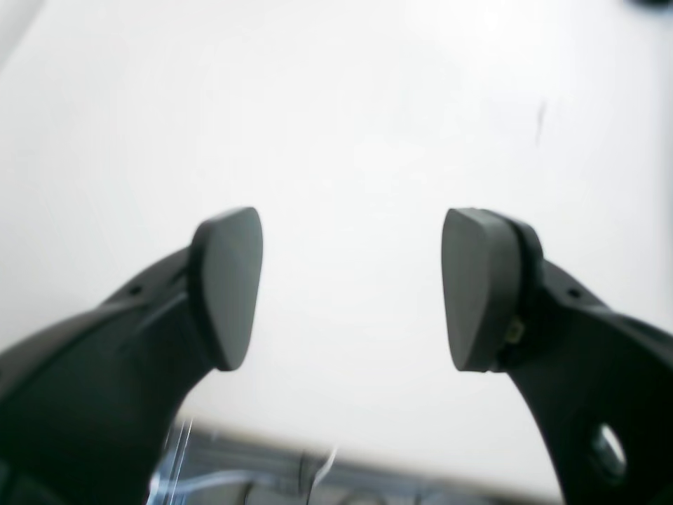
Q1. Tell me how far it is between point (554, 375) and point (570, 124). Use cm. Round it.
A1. Roughly 21 centimetres.

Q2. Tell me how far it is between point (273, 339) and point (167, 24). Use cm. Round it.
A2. Roughly 31 centimetres.

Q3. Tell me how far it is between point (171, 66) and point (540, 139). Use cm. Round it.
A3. Roughly 30 centimetres.

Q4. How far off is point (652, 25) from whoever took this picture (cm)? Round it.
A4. Depth: 24 centimetres.

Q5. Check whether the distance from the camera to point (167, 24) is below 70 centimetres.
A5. yep

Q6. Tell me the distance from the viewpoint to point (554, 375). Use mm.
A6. About 73 millimetres from the camera.

